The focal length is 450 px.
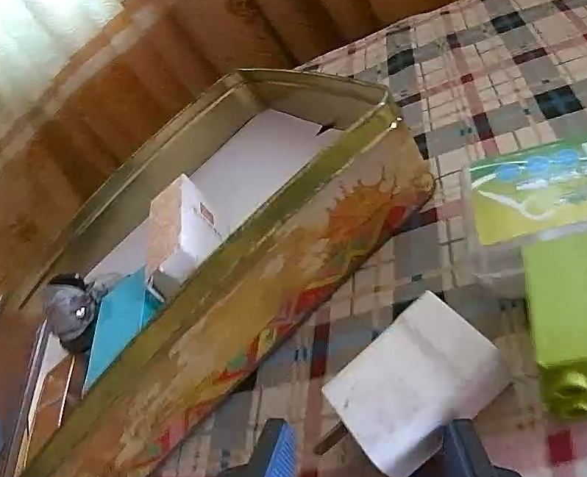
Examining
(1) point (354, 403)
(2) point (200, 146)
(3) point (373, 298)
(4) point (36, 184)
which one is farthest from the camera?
(4) point (36, 184)

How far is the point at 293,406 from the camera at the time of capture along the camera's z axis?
0.538 feet

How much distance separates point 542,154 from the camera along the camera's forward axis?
14.0cm

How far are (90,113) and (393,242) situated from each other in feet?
3.30

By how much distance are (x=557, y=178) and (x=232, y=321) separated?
0.422 feet

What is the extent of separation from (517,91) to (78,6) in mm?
808

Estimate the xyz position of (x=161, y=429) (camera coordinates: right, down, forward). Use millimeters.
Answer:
(-58, 77, 172)

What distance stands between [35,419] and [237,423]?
14.5 centimetres

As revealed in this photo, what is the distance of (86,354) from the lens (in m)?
0.24

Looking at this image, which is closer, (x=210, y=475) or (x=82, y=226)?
(x=210, y=475)

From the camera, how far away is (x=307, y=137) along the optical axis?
10.91 inches

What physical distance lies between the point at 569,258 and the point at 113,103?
93.3 cm

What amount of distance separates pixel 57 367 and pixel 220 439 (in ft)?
0.45

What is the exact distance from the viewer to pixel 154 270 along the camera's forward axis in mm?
184

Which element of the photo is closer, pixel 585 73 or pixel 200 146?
pixel 585 73

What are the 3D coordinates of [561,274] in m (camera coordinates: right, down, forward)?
(0.069, 0.007, 0.102)

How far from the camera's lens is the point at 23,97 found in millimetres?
1029

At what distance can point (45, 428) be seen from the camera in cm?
20.6

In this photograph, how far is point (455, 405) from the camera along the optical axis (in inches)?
4.36

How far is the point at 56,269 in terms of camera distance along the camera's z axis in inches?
12.47

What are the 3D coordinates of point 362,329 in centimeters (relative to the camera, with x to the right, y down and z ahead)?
(2.6, 3.5, 17.0)

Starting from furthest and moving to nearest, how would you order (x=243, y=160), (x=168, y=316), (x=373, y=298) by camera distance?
(x=243, y=160)
(x=373, y=298)
(x=168, y=316)
